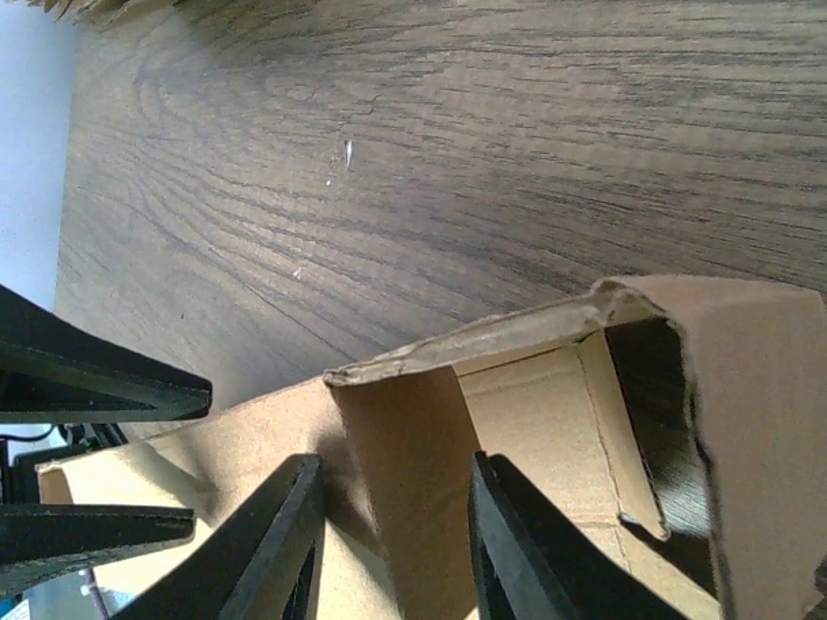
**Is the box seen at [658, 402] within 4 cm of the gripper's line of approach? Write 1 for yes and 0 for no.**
0

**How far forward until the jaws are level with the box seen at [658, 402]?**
4.1 cm

